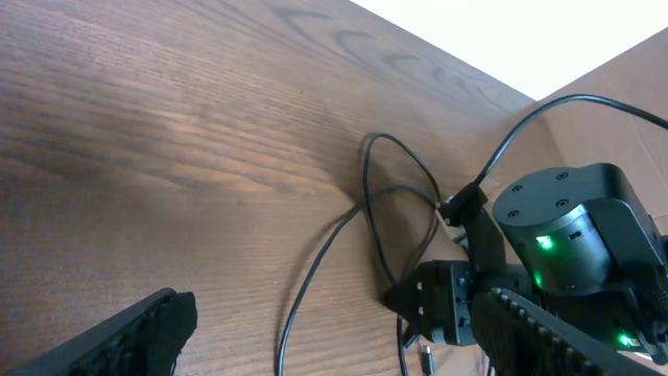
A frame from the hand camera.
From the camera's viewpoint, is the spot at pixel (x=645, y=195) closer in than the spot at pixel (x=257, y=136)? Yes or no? no
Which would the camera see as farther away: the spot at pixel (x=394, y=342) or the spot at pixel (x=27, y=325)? Between the spot at pixel (x=394, y=342) and the spot at pixel (x=27, y=325), the object deeper in the scene is the spot at pixel (x=394, y=342).
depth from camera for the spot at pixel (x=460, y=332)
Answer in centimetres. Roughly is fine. From the lens, the spot at pixel (x=460, y=332) is about 26 cm away.
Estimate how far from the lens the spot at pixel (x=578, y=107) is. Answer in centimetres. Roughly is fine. The spot at pixel (x=578, y=107) appears at a camera distance of 93 cm.
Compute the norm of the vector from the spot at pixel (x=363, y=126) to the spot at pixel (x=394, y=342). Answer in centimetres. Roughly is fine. The estimated distance from the spot at pixel (x=394, y=342) to the spot at pixel (x=363, y=126) is 26 cm.
